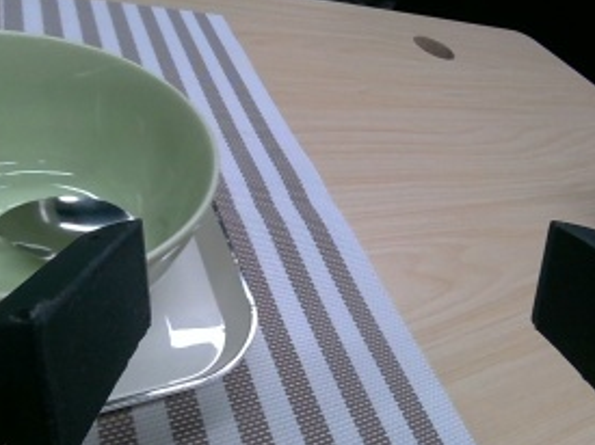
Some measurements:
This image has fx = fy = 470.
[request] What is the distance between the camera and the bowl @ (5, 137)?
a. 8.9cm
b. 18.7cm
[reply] b
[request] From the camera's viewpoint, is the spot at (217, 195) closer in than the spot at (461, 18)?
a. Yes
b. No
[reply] a
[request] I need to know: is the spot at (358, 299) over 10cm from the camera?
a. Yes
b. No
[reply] a
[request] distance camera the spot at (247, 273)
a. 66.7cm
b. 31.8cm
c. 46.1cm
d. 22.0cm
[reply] d
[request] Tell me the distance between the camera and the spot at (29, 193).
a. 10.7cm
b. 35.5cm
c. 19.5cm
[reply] c
